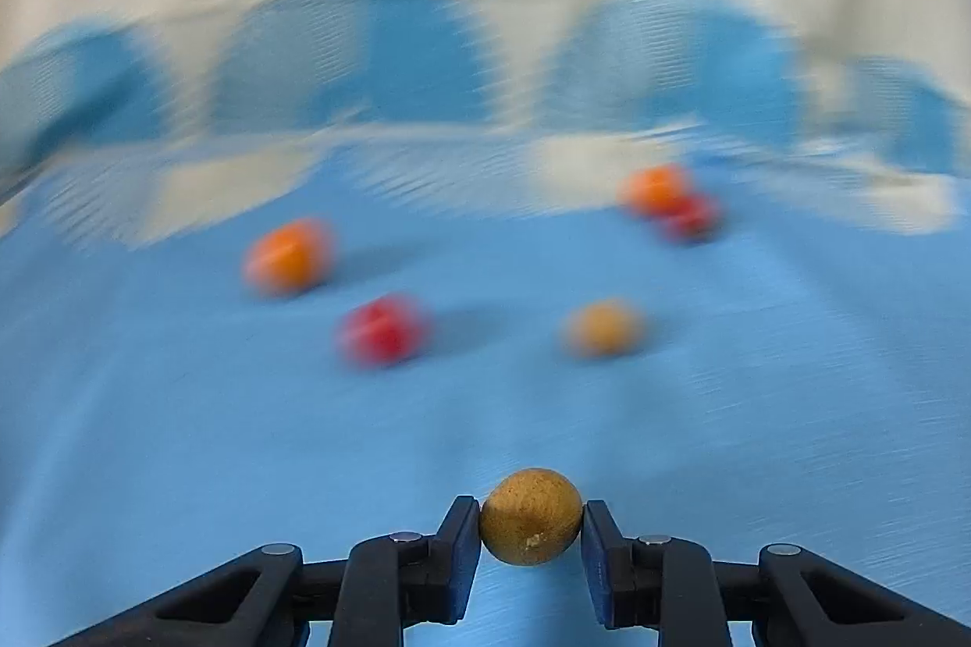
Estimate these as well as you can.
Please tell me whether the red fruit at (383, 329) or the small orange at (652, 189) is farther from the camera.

The small orange, by depth.

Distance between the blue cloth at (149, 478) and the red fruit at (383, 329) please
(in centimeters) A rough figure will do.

Approximately 12 centimeters.

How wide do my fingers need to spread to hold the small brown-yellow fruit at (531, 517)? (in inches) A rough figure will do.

Maybe 1 inch.

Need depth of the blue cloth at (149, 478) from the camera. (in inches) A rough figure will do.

Close to 8 inches.

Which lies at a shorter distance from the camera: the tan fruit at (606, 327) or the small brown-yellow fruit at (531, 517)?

It's the small brown-yellow fruit.

